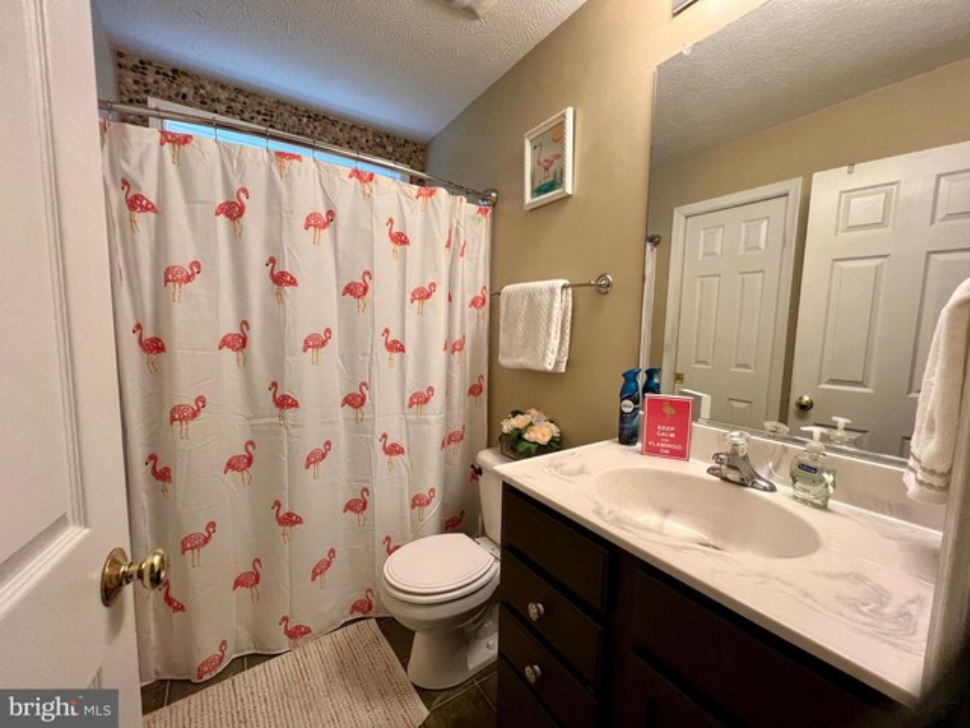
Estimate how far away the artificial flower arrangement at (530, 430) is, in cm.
148.5
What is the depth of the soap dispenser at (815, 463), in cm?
81.8
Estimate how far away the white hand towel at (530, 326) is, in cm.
149.4
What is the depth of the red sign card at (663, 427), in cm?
110.0
